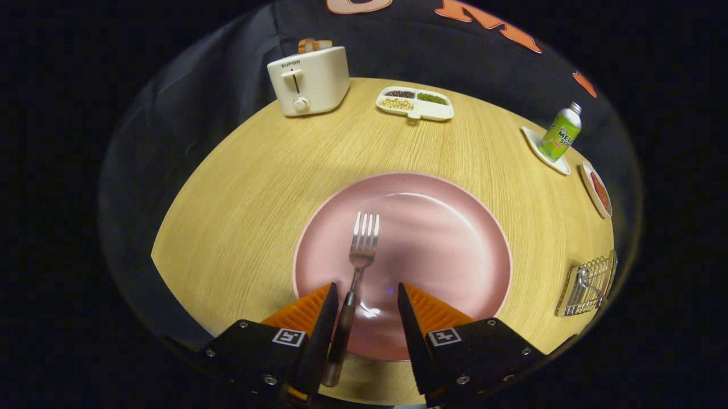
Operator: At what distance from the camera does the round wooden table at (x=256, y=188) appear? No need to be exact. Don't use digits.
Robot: Twenty-four centimetres.
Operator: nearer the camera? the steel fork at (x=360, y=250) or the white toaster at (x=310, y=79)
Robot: The steel fork.
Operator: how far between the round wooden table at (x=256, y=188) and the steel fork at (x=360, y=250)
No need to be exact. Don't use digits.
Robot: Nineteen centimetres.
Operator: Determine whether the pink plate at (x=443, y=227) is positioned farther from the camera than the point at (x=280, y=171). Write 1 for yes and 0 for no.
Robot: 0
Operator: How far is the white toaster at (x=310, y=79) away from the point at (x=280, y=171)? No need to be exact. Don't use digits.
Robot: Twenty centimetres.
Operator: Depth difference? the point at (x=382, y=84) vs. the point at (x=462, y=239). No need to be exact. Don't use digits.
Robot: Twenty-five centimetres.
